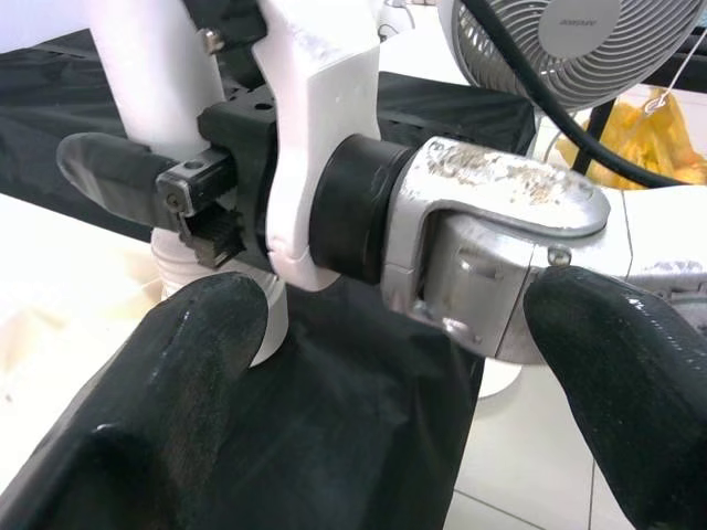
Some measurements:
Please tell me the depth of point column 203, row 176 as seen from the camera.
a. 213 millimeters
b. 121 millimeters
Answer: b
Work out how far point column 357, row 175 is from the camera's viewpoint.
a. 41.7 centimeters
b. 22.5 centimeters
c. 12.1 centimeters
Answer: c
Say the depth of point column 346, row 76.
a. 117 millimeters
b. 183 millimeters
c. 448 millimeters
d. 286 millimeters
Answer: a
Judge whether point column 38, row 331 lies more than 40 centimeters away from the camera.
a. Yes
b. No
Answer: b
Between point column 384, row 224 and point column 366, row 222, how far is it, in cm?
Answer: 0.5 centimeters
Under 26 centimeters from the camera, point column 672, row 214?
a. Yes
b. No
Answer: a
